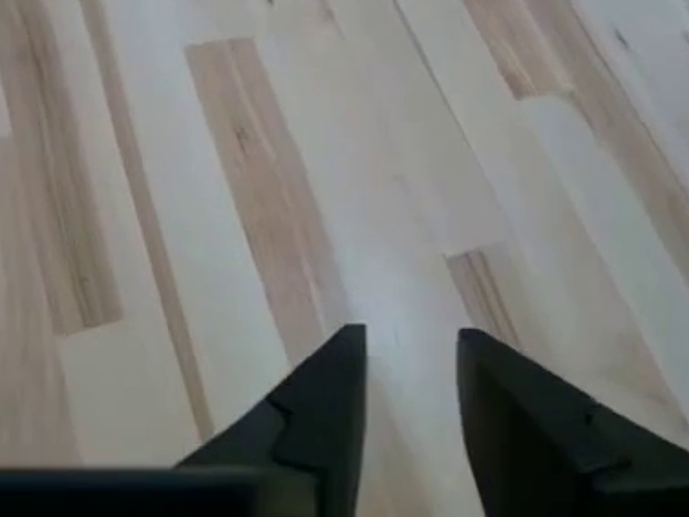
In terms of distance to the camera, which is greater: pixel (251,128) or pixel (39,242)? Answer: pixel (251,128)
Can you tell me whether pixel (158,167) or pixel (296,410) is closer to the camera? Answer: pixel (296,410)
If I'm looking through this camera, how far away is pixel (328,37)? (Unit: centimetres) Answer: 33.6 centimeters
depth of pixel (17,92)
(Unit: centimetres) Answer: 28.5 centimeters
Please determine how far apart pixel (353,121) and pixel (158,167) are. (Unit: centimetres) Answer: 10.4 centimeters
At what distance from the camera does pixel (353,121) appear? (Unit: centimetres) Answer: 31.7 centimeters
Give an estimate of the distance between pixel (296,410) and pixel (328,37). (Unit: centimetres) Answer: 30.1 centimeters
